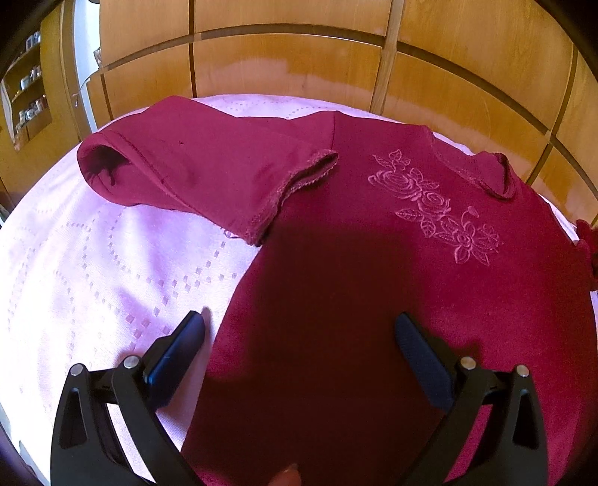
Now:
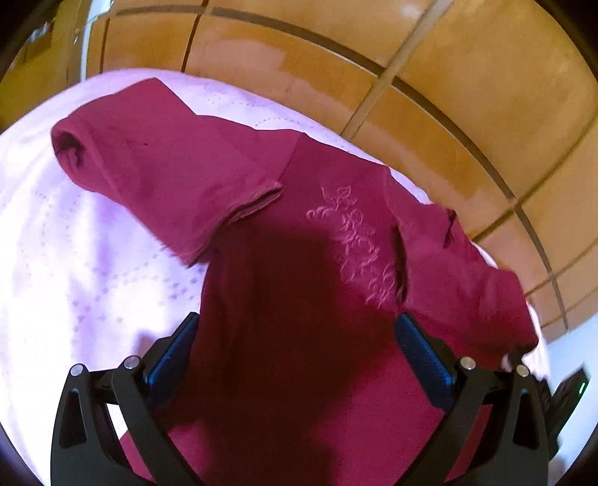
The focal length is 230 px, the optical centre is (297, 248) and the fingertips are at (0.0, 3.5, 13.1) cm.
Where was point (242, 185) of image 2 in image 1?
[294, 159]
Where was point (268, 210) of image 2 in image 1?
[328, 180]
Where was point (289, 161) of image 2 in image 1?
[333, 135]
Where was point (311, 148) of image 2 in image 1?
[349, 122]
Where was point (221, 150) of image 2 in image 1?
[262, 134]
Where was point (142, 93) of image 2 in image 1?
[165, 106]
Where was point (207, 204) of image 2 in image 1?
[263, 180]
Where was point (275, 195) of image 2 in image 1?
[332, 163]
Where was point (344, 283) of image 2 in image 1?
[428, 237]
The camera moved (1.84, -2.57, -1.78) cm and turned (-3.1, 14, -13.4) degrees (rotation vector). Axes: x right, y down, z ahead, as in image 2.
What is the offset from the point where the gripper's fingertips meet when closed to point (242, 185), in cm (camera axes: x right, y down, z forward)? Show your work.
Same point in image 1: (294, 159)
Lens distortion: small
Corrected for the turn = (294, 159) rotated by (3.1, -14, 13.4) degrees = (260, 137)
Parallax in y = 137 - 185 = -48 px
Pixels from centre = 137 - 248 = -111 px
Depth = (focal length * move down - pixels from centre * move ahead) / parallax = (230 * (-2.57) - (-111) * (-1.78)) / (-48) = (-591.1 - 197.58) / (-48) = -788.68 / (-48) = 16.4 cm
Right of the camera ~ -4.1 cm
Down from the camera ~ -4.7 cm
From the fingertips = (right, down, depth) - fingertips = (-4.1, -4.7, 16.4) - (0.0, 3.5, 13.1) = (-4.1, -8.2, 3.3) cm
Between the fingers? no
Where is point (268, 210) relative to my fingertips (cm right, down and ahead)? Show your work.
Same point in image 1: (328, 180)
Lens distortion: small
Corrected for the turn = (328, 180) rotated by (3.1, -14, 13.4) degrees = (289, 170)
Parallax in y = 170 - 210 = -40 px
Pixels from centre = 170 - 248 = -78 px
Depth = (focal length * move down - pixels from centre * move ahead) / parallax = (230 * (-2.57) - (-78) * (-1.78)) / (-40) = (-591.1 - 138.84) / (-40) = -729.94 / (-40) = 18.2 cm
Right of the camera = (x - centre x) * depth / focal length = (268 - 297) * 18.2 / 230 = -2.3 cm
Down from the camera = (y - centre y) * depth / focal length = (210 - 248) * 18.2 / 230 = -3.0 cm
From the fingertips = (right, down, depth) - fingertips = (-2.3, -3.0, 18.2) - (0.0, 3.5, 13.1) = (-2.3, -6.5, 5.1) cm
Between the fingers? no
